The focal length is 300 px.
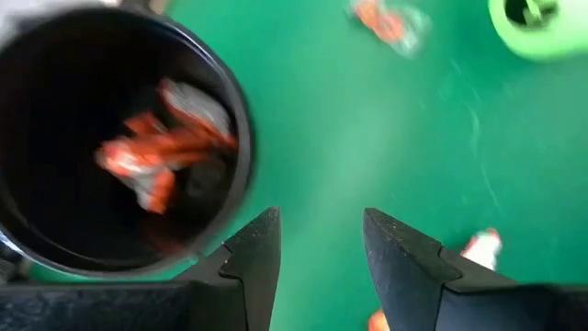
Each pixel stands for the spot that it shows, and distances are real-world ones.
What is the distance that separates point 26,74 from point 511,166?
0.399 metres

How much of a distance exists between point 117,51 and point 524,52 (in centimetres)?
35.9

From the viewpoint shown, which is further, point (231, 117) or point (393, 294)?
point (231, 117)

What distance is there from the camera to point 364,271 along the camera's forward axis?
0.958ft

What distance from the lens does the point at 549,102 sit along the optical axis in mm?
301

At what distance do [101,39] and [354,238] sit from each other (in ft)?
0.831

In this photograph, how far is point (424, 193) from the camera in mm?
294

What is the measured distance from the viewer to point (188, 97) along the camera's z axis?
238mm

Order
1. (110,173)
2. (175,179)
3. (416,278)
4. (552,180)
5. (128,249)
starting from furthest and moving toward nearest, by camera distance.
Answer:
(552,180)
(110,173)
(175,179)
(128,249)
(416,278)

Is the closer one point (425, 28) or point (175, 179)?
point (175, 179)

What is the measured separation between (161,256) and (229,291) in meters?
0.137

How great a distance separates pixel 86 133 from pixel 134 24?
109mm

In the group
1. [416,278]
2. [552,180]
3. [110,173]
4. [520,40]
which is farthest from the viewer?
[552,180]

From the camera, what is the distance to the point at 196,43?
0.156 metres

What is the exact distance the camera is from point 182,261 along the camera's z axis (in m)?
0.162

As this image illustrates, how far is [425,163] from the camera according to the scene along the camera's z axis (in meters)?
0.293

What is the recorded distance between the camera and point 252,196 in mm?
280

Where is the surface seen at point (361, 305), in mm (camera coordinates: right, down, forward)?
(64, 136, 293)

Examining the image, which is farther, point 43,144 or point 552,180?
point 552,180

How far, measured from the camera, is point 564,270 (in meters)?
0.310

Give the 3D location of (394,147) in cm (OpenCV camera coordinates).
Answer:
(9.5, -2.0, 28.9)

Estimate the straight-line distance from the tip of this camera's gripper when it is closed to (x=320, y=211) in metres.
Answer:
0.178

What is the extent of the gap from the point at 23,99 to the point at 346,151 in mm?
239

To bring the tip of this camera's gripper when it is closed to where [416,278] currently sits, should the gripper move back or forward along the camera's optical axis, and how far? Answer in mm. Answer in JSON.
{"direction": "back", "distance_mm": 41}

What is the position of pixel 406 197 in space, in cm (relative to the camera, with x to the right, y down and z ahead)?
(10.8, 2.8, 29.3)

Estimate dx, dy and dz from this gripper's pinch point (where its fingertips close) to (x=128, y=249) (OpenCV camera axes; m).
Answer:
(-0.116, 0.032, 0.075)

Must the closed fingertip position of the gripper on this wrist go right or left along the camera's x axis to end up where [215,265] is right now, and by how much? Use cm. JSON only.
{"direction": "left", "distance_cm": 2.8}
